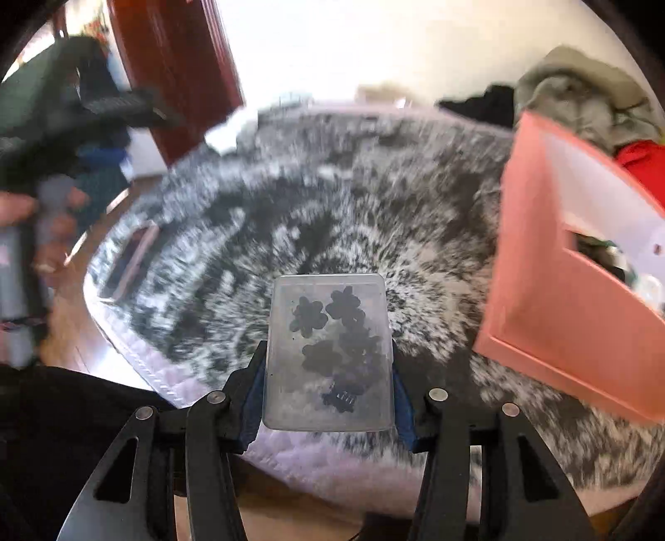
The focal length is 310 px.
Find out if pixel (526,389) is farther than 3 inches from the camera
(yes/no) Yes
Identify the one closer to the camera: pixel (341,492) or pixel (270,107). Pixel (341,492)
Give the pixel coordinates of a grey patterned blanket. (374,199)
